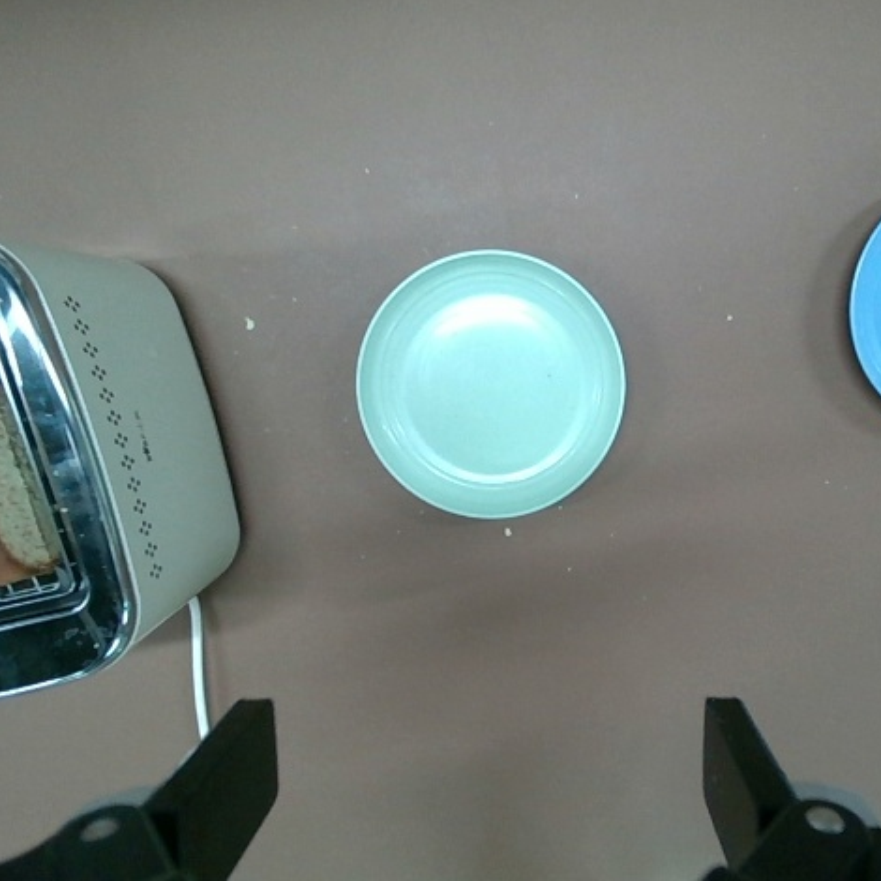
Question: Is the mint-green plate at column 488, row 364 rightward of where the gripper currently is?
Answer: no

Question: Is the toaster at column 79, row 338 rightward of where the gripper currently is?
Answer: no

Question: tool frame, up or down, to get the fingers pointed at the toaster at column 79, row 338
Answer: up

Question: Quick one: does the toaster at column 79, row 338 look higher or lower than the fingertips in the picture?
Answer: higher

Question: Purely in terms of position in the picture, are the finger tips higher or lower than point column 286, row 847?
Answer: higher

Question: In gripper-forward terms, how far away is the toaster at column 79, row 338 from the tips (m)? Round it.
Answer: 0.24 m

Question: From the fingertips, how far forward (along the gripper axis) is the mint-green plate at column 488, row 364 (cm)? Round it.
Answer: 40 cm

